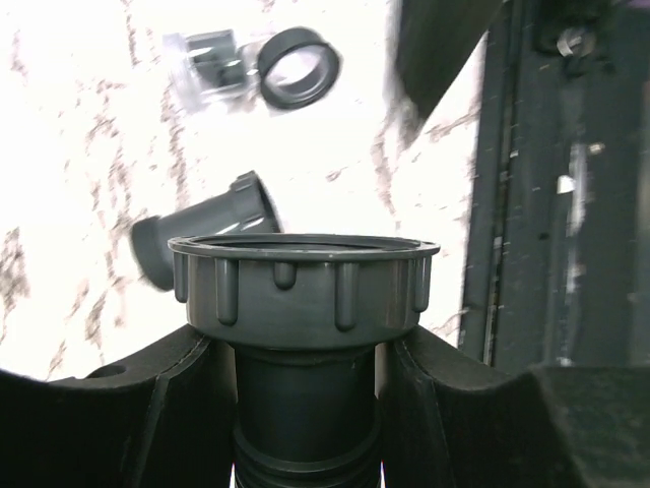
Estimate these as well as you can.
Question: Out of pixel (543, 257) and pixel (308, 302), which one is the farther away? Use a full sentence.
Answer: As for pixel (543, 257) and pixel (308, 302), the farther away is pixel (543, 257).

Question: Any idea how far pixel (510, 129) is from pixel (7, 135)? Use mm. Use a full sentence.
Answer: Measured in 3D, the distance from pixel (510, 129) to pixel (7, 135) is 433 mm.

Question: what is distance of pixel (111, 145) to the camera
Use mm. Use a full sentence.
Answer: Pixel (111, 145) has a depth from the camera of 332 mm.

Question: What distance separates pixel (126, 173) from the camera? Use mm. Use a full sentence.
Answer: From the viewpoint of this photo, pixel (126, 173) is 332 mm away.

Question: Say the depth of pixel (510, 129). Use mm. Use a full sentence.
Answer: From the look of it, pixel (510, 129) is 359 mm from the camera.

